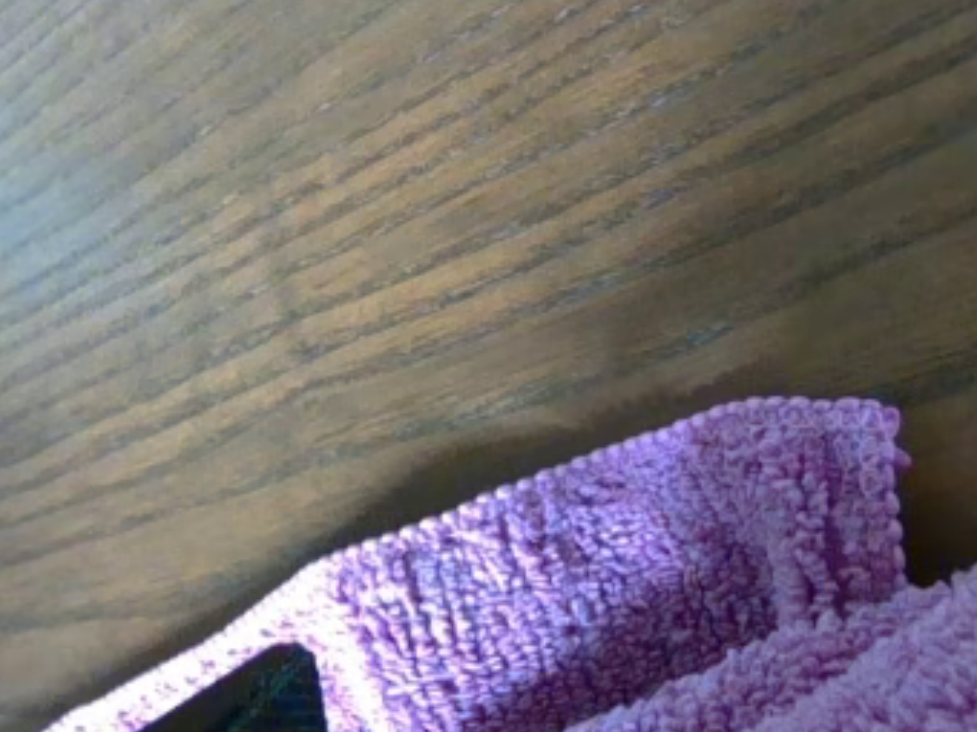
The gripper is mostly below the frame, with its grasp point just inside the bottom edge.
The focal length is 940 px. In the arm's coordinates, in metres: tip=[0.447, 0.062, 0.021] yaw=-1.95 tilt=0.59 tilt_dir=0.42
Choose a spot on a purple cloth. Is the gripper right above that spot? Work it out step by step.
Purple cloth: at (662, 710)
Spot straight below the gripper: (678, 684)
Offset right in the picture: about -0.002 m
Offset up in the picture: about -0.003 m
Picture right, in the arm's axes = (cos(yaw), sin(yaw)) = (cos(-1.95), sin(-1.95)) = (-0.370, -0.929)
Picture up, in the arm's axes = (-sin(yaw), cos(yaw)) = (0.929, -0.370)
Move = offset right * picture right + offset up * picture up = -0.002 * (-0.370, -0.929) + (-0.003) * (0.929, -0.370) = (-0.002, 0.003) m
New position = tip + move = (0.447, 0.062) + (-0.002, 0.003) = (0.445, 0.065) m
Distance to move = sqrt((-0.002)^2 + 0.003^2) = 0.004 m
Lined up (within 0.02 m)? 0.004 < 0.02, so yes
